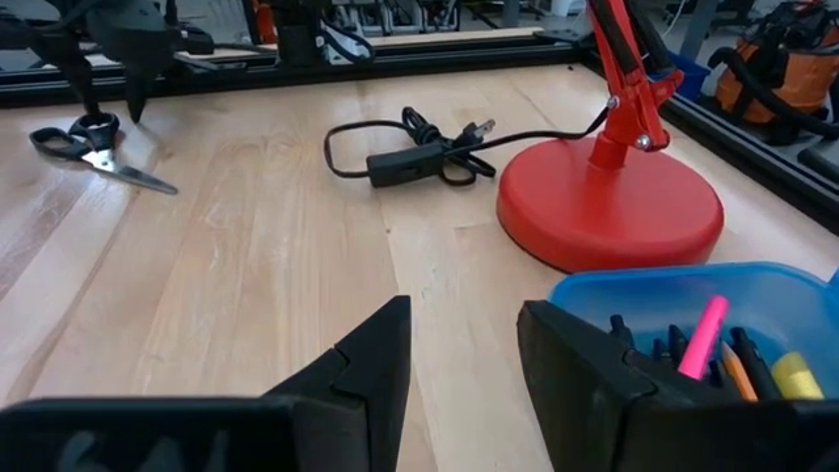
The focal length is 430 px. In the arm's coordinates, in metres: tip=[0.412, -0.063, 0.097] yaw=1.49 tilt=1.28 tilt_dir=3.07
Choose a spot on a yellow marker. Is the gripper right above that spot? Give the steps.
Yellow marker: at (793, 374)
Where the gripper would land: below the image
Offset right in the image ≈ 0.156 m
Offset up in the image ≈ 0.039 m
Image right, in the arm's axes = (cos(yaw), sin(yaw)) = (cos(1.49), sin(1.49)) = (0.081, 0.997)
Image up, in the arm's axes = (-sin(yaw), cos(yaw)) = (-0.997, 0.081)
Move = offset right × image right + offset up × image up = 0.156 × (0.081, 0.997) + 0.039 × (-0.997, 0.081) = (-0.026, 0.159) m
Goal = tip + move = (0.412, -0.063) + (-0.026, 0.159) = (0.386, 0.096) m
Distance to move = √((-0.026)² + 0.159²) = 0.161 m
Lined up (within 0.02 m)? 0.161 ≥ 0.02, so no
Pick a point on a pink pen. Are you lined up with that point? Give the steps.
Pink pen: at (705, 321)
Where the gripper would land: below the image
Offset right in the image ≈ 0.127 m
Offset up in the image ≈ 0.064 m
Image right, in the arm's axes = (cos(yaw), sin(yaw)) = (cos(1.49), sin(1.49)) = (0.081, 0.997)
Image up, in the arm's axes = (-sin(yaw), cos(yaw)) = (-0.997, 0.081)
Move = offset right × image right + offset up × image up = 0.127 × (0.081, 0.997) + 0.064 × (-0.997, 0.081) = (-0.054, 0.132) m
Goal = tip + move = (0.412, -0.063) + (-0.054, 0.132) = (0.358, 0.069) m
Distance to move = √((-0.054)² + 0.132²) = 0.143 m
Lined up (within 0.02 m)? 0.143 ≥ 0.02, so no
